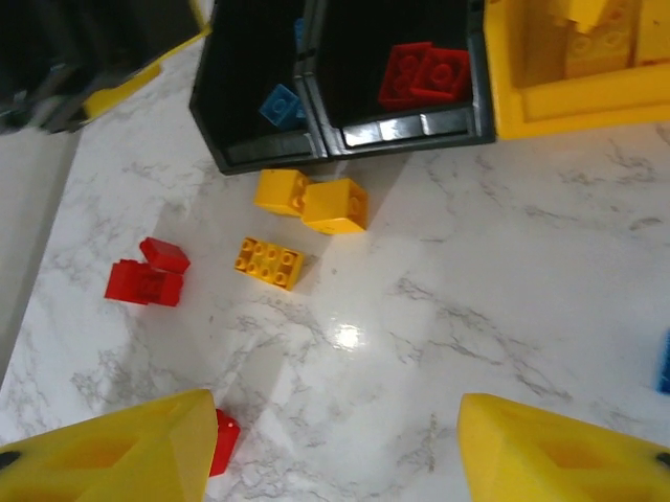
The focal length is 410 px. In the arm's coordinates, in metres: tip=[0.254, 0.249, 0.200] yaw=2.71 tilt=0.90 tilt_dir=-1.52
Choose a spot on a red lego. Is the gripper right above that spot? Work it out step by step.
Red lego: at (228, 429)
Going straight down, the gripper lands at: (498, 403)
Error right in the image ~ -0.201 m
Error up in the image ~ -0.020 m
Image right, in the arm's axes = (cos(yaw), sin(yaw)) = (cos(2.71), sin(2.71)) = (-0.908, 0.418)
Image up, in the arm's axes = (-sin(yaw), cos(yaw)) = (-0.418, -0.908)
Move = error right * image right + error up * image up = -0.201 * (-0.908, 0.418) + (-0.020) * (-0.418, -0.908) = (0.191, -0.066) m
New position = tip + move = (0.254, 0.249) + (0.191, -0.066) = (0.445, 0.183) m
Length of the move = sqrt(0.191**2 + (-0.066)**2) = 0.202 m
Lined up (within 0.02 m)? 0.202 >= 0.02, so no
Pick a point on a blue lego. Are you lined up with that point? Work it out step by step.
Blue lego: at (280, 107)
Going straight down, the gripper lands at: (498, 403)
Error right in the image ~ -0.152 m
Error up in the image ~ 0.254 m
Image right, in the arm's axes = (cos(yaw), sin(yaw)) = (cos(2.71), sin(2.71)) = (-0.908, 0.418)
Image up, in the arm's axes = (-sin(yaw), cos(yaw)) = (-0.418, -0.908)
Move = error right * image right + error up * image up = -0.152 * (-0.908, 0.418) + 0.254 * (-0.418, -0.908) = (0.032, -0.294) m
New position = tip + move = (0.254, 0.249) + (0.032, -0.294) = (0.286, -0.045) m
Length of the move = sqrt(0.032**2 + (-0.294)**2) = 0.296 m
Lined up (within 0.02 m)? 0.296 >= 0.02, so no
